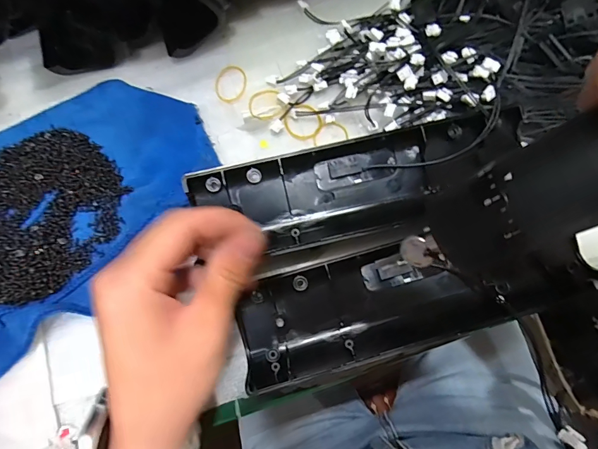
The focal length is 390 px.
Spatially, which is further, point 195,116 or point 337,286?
point 195,116

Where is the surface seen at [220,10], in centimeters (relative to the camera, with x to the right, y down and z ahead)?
(-6.0, -16.3, 29.5)

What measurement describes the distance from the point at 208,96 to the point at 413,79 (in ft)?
0.53

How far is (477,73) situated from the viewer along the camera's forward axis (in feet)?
0.93

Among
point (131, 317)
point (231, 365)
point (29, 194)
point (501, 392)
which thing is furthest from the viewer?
point (501, 392)

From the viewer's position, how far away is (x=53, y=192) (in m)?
0.30

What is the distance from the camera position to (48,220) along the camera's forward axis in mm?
291

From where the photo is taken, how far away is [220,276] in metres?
0.19

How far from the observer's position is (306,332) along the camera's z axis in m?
0.27

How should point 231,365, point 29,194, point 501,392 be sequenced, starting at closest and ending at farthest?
point 231,365
point 29,194
point 501,392

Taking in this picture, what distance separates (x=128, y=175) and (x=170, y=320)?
17.0cm

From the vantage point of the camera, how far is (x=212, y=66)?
1.064ft

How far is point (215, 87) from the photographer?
1.043 ft

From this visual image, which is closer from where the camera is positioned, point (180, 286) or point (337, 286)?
point (180, 286)

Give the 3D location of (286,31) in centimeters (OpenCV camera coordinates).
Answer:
(-1.1, -16.6, 33.3)

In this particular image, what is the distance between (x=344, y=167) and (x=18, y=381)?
0.27 meters

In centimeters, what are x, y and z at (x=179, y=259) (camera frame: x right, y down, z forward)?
(-5.5, 1.6, 18.0)

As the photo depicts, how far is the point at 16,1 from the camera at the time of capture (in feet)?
0.98

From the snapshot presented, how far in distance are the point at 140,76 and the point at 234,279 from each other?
0.22 meters

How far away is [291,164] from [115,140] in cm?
14.2

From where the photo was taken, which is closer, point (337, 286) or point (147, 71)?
point (337, 286)

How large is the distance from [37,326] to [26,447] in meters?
0.08

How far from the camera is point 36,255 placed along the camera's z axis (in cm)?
28.0
